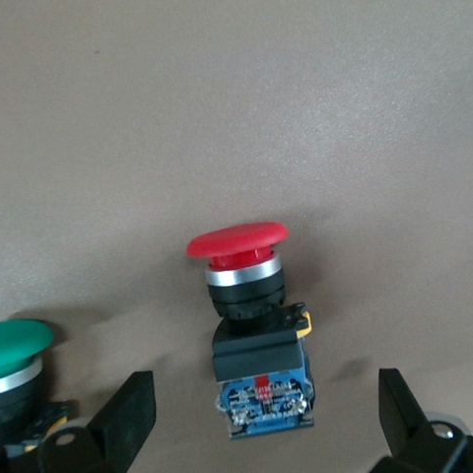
**If the image is cropped to the columns between its right edge and the red button located at (237, 246)'s center, is the green-capped button located at (6, 345)'s center inside the crop?**
No

**Sliding a ruler held flat across the picture from its top edge downward, which of the red button located at (237, 246) or the green-capped button located at (6, 345) does the ruler reach first?**
The red button

**If the image gets a direction arrow showing which way the gripper must move to reach the green-capped button located at (6, 345), does it point right or left?**
Left

